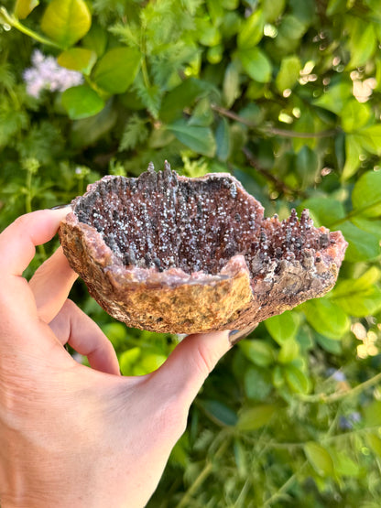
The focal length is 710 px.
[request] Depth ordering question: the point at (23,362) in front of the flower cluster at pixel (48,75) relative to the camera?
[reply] Yes
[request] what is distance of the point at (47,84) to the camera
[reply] Maybe 54.7 cm.
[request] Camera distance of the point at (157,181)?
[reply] It's about 49.6 cm away.
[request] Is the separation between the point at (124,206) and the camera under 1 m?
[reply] Yes
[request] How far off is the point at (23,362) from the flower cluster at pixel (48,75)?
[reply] ~23.7 cm
